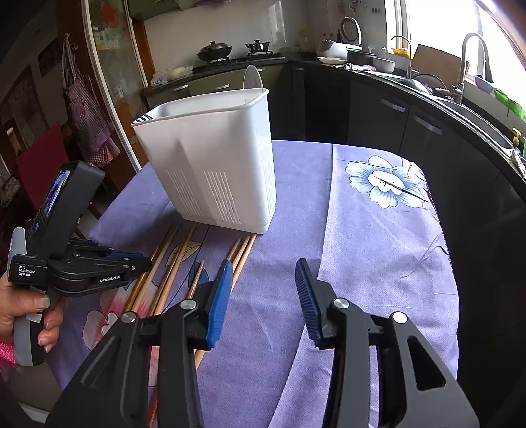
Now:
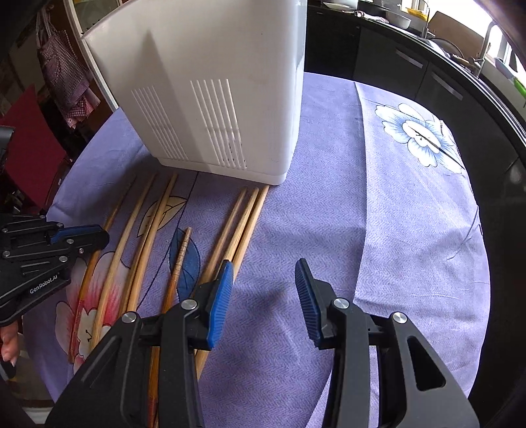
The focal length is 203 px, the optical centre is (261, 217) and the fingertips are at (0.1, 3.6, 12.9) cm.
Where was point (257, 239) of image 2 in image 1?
[247, 268]
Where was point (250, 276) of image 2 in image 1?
[242, 291]
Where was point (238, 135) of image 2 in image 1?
[233, 203]
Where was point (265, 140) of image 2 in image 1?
[250, 206]
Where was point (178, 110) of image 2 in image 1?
[197, 186]
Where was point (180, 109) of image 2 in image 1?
[199, 186]
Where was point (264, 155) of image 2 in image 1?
[250, 215]
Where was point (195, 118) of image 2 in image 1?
[207, 192]
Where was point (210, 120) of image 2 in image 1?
[216, 193]
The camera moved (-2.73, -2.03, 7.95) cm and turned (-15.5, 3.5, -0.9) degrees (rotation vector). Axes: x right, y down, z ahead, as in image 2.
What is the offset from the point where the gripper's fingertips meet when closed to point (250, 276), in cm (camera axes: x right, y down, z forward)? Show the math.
Same point in image 1: (242, 291)
Lens distortion: too large to triangulate
Depth by eye ≈ 13.7 cm
Right of the camera = (x - centre x) · depth / focal length = (250 - 261) · 13.7 / 203 = -0.7 cm
Down from the camera = (y - centre y) · depth / focal length = (276 - 217) · 13.7 / 203 = 4.0 cm
Offset = (right, down, depth) - fingertips = (-0.7, 4.0, 13.7) - (0.1, 3.6, 12.9) = (-0.8, 0.4, 0.8) cm
Between the fingers? maybe
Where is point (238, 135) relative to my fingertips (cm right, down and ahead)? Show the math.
Same point in image 1: (233, 203)
Lens distortion: small
Without the rotation = (233, 203) rotated by (15.5, -3.5, 0.9) degrees = (219, 144)
Disparity in x = 219 - 238 = -19 px
Pixels from centre = 219 - 261 = -42 px
Depth = (focal length · move right - pixels from centre · move ahead) / disparity = (203 · (-2.73) - (-42) · 7.95) / (-19) = (-554.19 - (-333.9)) / (-19) = -220.29 / (-19) = 11.6 cm
Right of the camera ≈ -1.4 cm
Down from the camera ≈ -4.9 cm
Offset = (right, down, depth) - fingertips = (-1.4, -4.9, 11.6) - (0.1, 3.6, 12.9) = (-1.5, -8.5, -1.3) cm
Between the fingers? no
